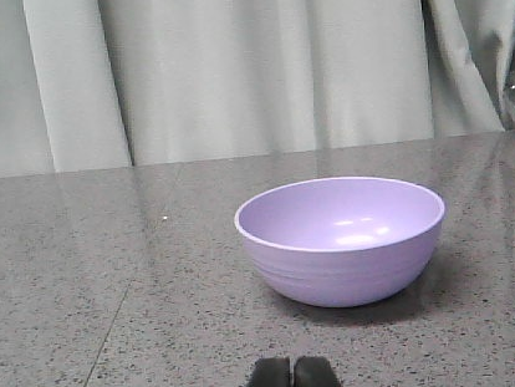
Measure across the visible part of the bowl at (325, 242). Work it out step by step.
True size ≈ 11.4 cm
Edges: (244, 242), (437, 242)
Size in pixels = 437 - 244 = 193 px
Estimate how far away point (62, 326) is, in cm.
40.5
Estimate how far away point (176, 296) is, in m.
0.432
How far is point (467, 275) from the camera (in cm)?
42.2
